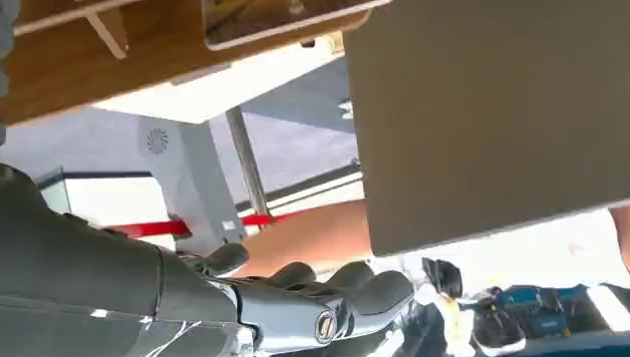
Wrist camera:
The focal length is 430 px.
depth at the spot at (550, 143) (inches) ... 8.5
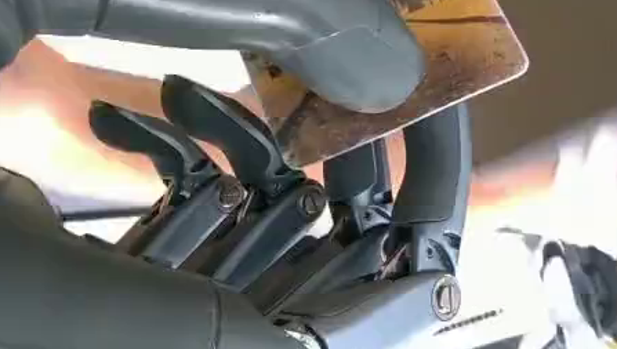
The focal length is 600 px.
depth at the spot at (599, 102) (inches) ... 7.3
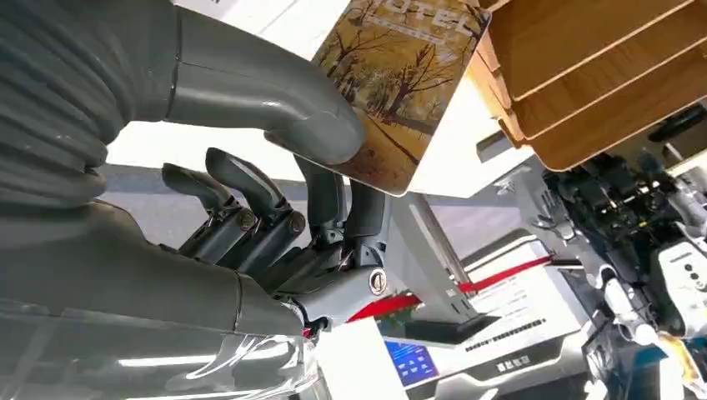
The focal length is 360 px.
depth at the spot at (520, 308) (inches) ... 282.7
